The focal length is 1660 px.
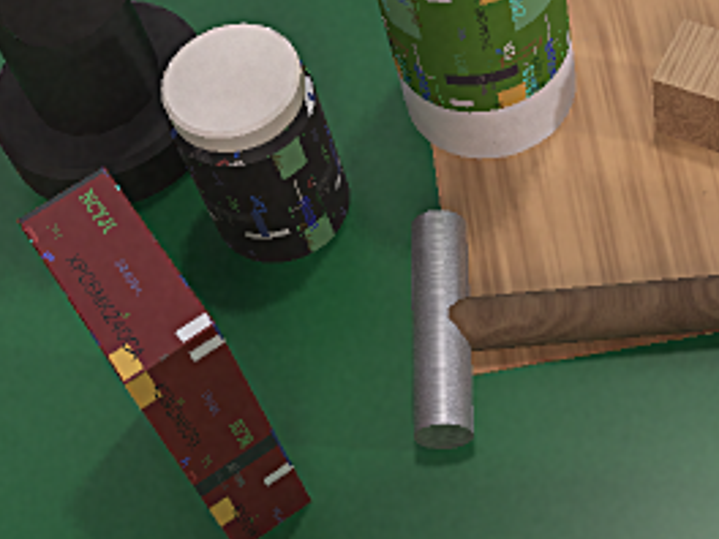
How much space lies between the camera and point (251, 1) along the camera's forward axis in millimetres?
904

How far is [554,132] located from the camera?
0.823 meters

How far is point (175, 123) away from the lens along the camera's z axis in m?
0.733

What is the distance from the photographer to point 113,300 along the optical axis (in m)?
0.619

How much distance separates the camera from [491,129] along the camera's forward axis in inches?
31.53

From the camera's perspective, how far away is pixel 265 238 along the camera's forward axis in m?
0.789

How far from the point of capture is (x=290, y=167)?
0.750 meters
